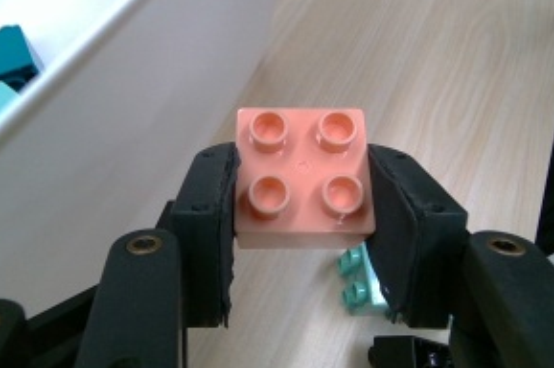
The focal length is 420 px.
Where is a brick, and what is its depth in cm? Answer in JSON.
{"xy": [301, 179], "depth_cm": 8.8}
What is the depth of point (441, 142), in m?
0.26
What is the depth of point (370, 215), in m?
0.09
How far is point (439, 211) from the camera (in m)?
0.07
